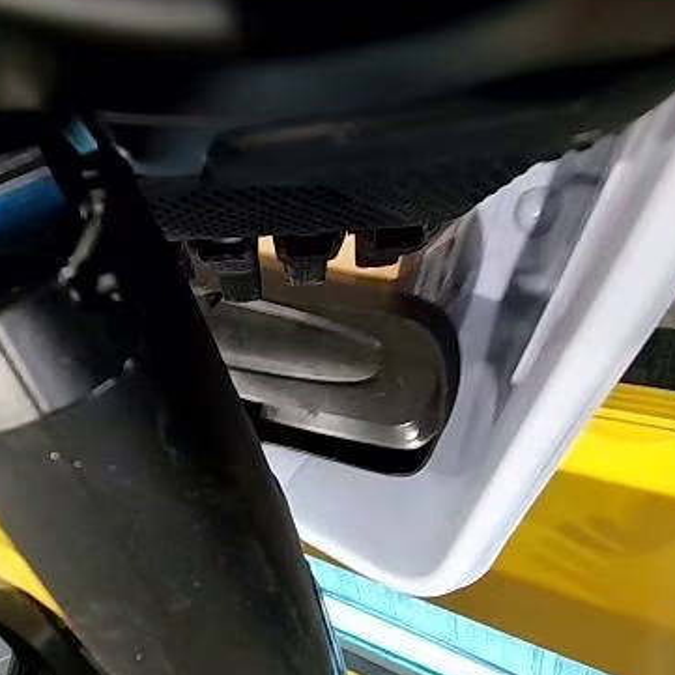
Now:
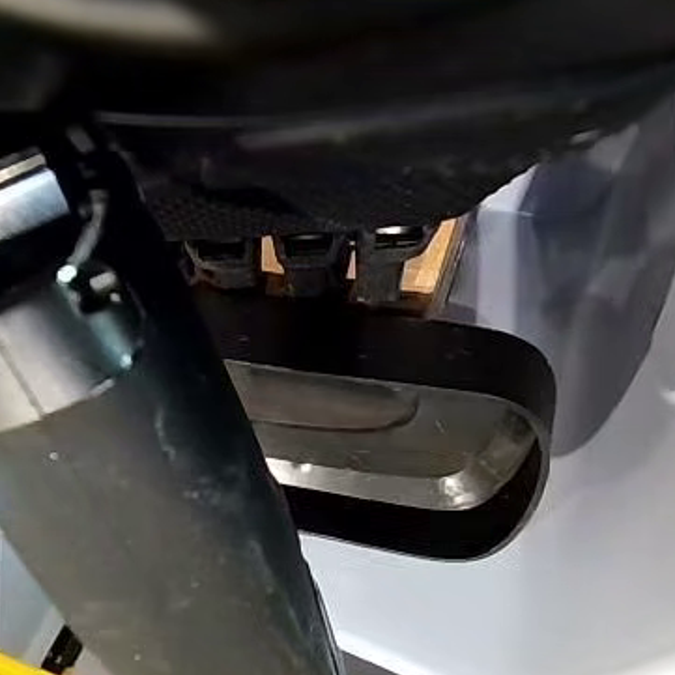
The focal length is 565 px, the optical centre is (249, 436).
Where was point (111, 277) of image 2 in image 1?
on the gripper
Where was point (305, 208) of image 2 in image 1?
on the gripper
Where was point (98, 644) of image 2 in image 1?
on the gripper
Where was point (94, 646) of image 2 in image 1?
on the gripper
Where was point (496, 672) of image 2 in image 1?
[403, 556]
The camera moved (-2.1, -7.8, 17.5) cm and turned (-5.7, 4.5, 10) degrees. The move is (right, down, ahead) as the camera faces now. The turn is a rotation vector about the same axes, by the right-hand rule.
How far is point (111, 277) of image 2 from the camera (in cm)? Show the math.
In image 1: it moves with the camera, so can't triangulate
Depth ≈ 4.6 cm
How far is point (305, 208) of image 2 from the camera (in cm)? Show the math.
In image 1: it moves with the camera, so can't triangulate
Depth ≈ 7.2 cm
